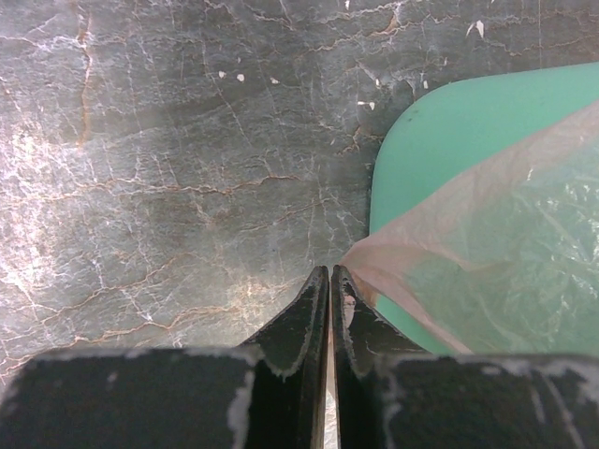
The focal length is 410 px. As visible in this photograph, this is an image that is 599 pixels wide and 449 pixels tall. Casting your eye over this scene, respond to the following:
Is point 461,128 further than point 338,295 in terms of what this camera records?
Yes

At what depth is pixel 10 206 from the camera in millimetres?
145

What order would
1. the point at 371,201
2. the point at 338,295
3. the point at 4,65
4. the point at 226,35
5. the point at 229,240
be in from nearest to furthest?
the point at 338,295 → the point at 4,65 → the point at 226,35 → the point at 229,240 → the point at 371,201

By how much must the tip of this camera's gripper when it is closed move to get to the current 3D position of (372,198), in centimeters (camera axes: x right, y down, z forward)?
(2.4, -3.2, 4.5)

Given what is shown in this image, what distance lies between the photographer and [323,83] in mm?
173

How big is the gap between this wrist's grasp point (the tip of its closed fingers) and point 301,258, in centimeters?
4.4

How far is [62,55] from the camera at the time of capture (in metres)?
0.139

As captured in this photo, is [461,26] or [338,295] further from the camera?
[461,26]

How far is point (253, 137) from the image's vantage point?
0.553 ft

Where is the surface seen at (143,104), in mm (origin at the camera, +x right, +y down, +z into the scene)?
(-56, -44, 151)

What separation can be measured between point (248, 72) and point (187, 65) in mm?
23

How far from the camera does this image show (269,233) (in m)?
0.182

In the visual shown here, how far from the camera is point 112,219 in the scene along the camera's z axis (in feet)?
0.517

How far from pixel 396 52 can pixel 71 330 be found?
0.588 feet

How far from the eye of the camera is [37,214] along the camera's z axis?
14.9 centimetres

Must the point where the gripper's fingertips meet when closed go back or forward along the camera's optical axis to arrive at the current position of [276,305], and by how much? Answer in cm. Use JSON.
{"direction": "forward", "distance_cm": 4.4}

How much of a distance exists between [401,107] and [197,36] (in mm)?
95

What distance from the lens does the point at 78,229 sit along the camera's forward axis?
0.155m

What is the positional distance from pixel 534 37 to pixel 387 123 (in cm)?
10.4

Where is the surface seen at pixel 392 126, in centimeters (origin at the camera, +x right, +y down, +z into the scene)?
(4.4, -4.6, 18.7)

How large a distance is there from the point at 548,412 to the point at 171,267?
0.159 meters

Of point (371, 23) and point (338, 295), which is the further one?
point (371, 23)

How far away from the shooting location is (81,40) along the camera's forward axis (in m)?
0.140

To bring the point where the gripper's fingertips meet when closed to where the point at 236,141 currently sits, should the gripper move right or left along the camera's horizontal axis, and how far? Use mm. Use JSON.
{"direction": "left", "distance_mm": 36}

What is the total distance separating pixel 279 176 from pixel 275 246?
3.2cm

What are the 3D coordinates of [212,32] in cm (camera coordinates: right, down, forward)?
(-3.2, -7.1, 15.3)

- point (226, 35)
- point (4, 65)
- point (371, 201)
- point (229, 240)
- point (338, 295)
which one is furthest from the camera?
point (371, 201)
